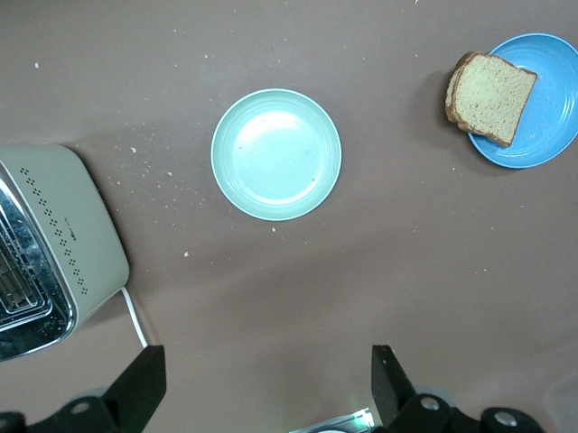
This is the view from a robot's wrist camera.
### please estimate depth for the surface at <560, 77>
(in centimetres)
approx. 54.0 cm

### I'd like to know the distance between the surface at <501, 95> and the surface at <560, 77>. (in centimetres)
approx. 11.7 cm

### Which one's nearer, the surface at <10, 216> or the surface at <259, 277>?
the surface at <10, 216>

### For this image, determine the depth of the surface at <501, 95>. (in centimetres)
approx. 51.3 cm

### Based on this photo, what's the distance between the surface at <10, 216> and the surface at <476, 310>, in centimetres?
approx. 70.5 cm

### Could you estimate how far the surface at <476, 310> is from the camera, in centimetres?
approx. 62.6 cm

